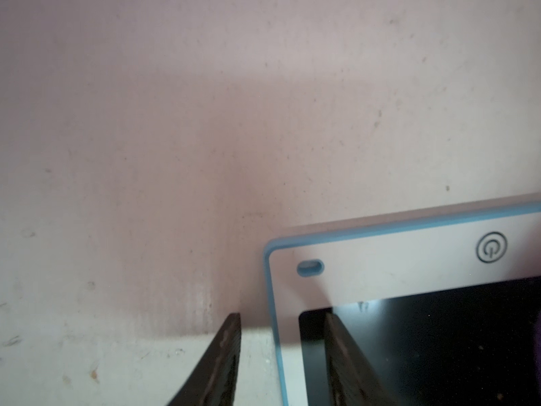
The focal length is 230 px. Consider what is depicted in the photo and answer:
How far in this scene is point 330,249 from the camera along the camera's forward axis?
9.2 cm

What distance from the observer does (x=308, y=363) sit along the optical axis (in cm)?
10.2

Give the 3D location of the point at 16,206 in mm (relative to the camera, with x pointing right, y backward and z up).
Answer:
(-93, -87, -1)

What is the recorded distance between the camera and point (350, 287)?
96 mm

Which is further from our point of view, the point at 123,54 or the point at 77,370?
the point at 77,370

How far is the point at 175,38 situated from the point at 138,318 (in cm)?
10.2

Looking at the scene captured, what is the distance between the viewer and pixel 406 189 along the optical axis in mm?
88

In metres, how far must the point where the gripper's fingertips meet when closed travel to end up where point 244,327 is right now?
0.016

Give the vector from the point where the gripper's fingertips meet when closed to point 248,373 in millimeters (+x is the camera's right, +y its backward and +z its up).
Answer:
(-14, -9, -23)

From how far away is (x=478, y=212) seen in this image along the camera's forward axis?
0.293 feet

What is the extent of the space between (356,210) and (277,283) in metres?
0.043

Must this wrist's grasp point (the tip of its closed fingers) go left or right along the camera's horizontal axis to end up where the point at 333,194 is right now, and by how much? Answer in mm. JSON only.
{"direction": "right", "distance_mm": 21}

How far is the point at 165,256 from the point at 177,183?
28 mm

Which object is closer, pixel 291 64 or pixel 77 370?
pixel 291 64

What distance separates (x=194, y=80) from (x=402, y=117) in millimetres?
76

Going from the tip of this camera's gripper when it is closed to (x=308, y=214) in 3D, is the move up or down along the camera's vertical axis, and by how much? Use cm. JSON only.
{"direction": "up", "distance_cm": 4.5}

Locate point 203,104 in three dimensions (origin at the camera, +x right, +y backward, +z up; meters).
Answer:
(-0.023, -0.081, 0.033)

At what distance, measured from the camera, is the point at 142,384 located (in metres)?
0.105

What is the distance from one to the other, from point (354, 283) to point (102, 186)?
4.15 inches

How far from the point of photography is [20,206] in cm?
8.7

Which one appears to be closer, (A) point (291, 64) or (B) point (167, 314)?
(A) point (291, 64)

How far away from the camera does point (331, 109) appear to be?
0.266 feet

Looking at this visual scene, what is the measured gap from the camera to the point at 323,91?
0.080 m

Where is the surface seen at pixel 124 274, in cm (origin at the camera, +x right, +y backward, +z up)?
(-5.9, -9.4, -2.7)

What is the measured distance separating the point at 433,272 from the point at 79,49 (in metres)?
0.154
